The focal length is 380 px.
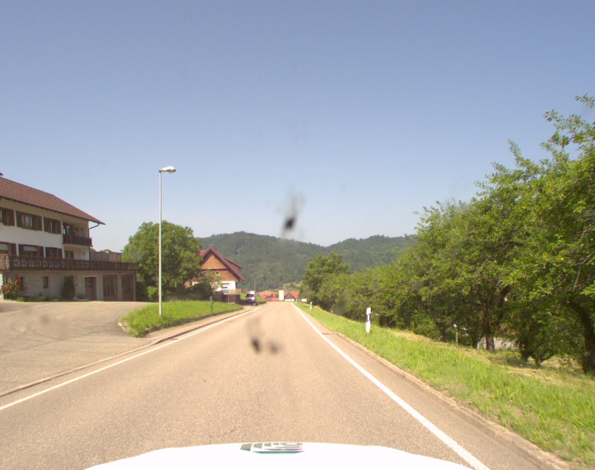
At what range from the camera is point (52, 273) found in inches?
1284

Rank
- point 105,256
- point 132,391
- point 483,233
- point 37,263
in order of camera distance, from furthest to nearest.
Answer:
point 105,256
point 37,263
point 483,233
point 132,391

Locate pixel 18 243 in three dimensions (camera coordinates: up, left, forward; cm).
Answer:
(-66, 2330, 3039)

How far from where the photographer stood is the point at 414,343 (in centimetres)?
1097

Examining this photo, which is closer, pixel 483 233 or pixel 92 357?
pixel 92 357

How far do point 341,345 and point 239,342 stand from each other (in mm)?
3708

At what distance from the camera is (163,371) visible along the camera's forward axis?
25.4ft

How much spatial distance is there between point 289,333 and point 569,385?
12158 millimetres

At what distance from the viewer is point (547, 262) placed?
22.9ft

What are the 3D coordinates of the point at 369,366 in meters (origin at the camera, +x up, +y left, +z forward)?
(-2.90, -1.60, 8.37)

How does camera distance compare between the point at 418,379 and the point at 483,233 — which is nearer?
the point at 418,379

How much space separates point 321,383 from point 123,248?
55.4 metres

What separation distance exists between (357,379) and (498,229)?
20.1ft

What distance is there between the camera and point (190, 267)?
171 ft

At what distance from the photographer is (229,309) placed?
4240cm

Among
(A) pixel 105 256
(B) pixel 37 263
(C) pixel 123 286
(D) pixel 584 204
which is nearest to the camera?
(D) pixel 584 204

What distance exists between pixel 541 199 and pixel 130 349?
1145 cm

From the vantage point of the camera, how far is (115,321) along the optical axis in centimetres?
1693

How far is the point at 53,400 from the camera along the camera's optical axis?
5.49m

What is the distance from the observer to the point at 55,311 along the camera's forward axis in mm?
19286

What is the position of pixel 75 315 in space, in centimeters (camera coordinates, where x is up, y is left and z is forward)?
(-391, 1116, 1798)

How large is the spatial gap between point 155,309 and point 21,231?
60.9ft

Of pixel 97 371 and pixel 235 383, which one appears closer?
pixel 235 383
